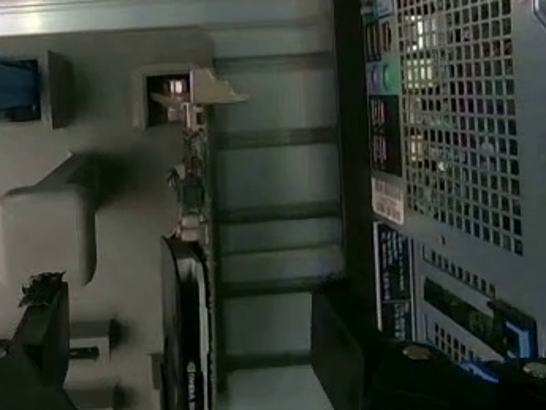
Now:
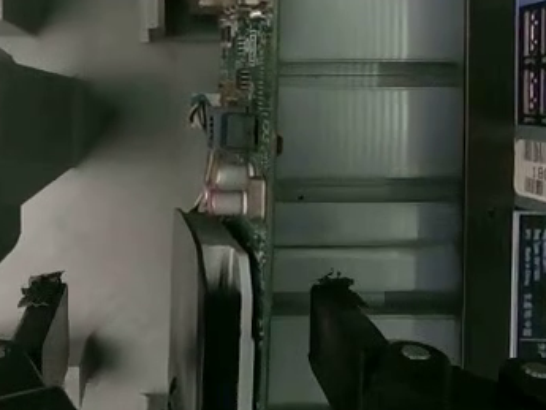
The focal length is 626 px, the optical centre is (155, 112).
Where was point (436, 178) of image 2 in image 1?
[325, 201]
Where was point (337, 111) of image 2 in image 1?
[262, 163]
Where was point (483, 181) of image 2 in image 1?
[353, 204]
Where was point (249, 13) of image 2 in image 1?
[194, 132]
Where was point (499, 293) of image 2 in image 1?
[368, 273]
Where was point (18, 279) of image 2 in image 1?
hidden
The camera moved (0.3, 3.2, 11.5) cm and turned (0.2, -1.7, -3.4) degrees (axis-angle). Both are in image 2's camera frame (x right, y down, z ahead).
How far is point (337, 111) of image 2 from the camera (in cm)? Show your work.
Match in image 1: (262, 163)
Lens distortion: small
Without the rotation = (262, 163) rotated by (-0.2, 1.7, 3.4) degrees = (278, 172)
Disparity in y = 172 - 111 = 61 px
Pixels from centre = 172 - 112 = 60 px
Depth = (focal length * move down - pixels from centre * move ahead) / disparity = (626 * 3.2 - 60 * 11.5) / 61 = (2003.2 - 690) / 61 = 1313.2 / 61 = 21.5 cm
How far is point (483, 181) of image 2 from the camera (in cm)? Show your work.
Match in image 1: (353, 204)
Lens distortion: small
Without the rotation = (353, 204) rotated by (-0.2, 1.7, 3.4) degrees = (368, 219)
Disparity in x = 368 - 483 = -115 px
Pixels from centre = 368 - 155 = 213 px
Depth = (focal length * move right - pixels from centre * move ahead) / disparity = (626 * 0.3 - 213 * 11.5) / (-115) = (187.8 - 2449.5) / (-115) = -2261.7 / (-115) = 19.7 cm
